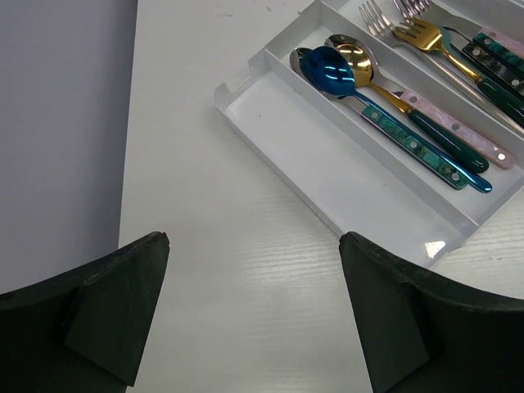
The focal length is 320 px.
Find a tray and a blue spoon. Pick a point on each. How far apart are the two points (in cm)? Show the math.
Tray: at (364, 187), depth: about 30.0 cm
Blue spoon: at (324, 67), depth: about 30.8 cm
Gap in the image plane: about 12.2 cm
Depth gap = 30.8 - 30.0 = 0.8 cm
Distance = sqrt(gap in the image plane^2 + depth gap^2) = sqrt(12.2^2 + 0.8^2) = 12.2 cm
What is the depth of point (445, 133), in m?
0.29
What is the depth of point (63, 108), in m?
0.33
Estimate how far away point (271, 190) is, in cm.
32.0
